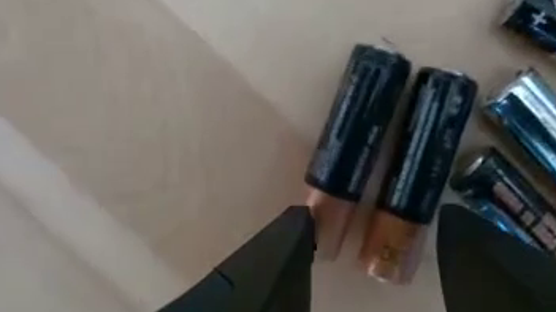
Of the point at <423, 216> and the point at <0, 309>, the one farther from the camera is the point at <0, 309>.
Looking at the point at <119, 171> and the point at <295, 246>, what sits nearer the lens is the point at <295, 246>.
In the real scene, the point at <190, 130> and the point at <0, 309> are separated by 7 centimetres, point to point.
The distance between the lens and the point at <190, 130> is 12 centimetres.
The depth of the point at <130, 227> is 13 centimetres.
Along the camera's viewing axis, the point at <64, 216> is 13 centimetres out.
